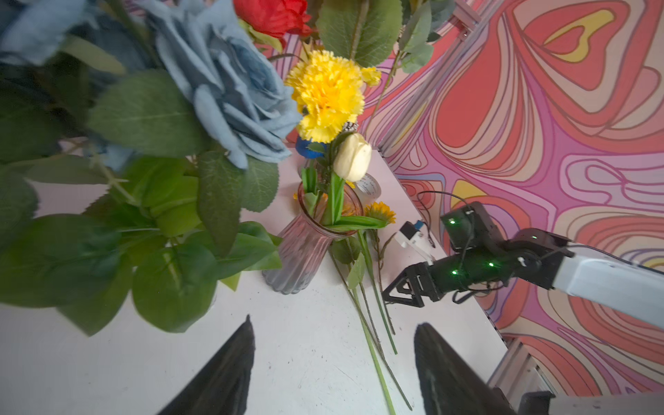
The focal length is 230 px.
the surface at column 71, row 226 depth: 11.5 cm
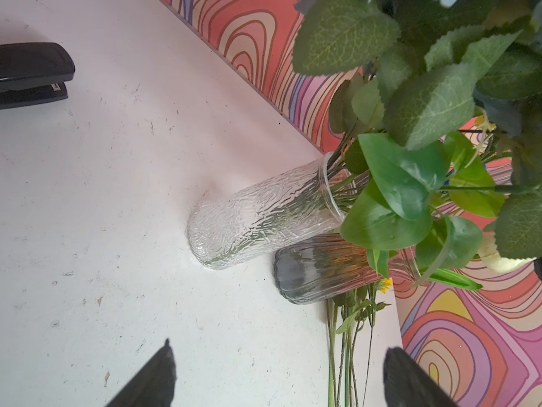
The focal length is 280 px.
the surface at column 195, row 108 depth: 42.4 cm
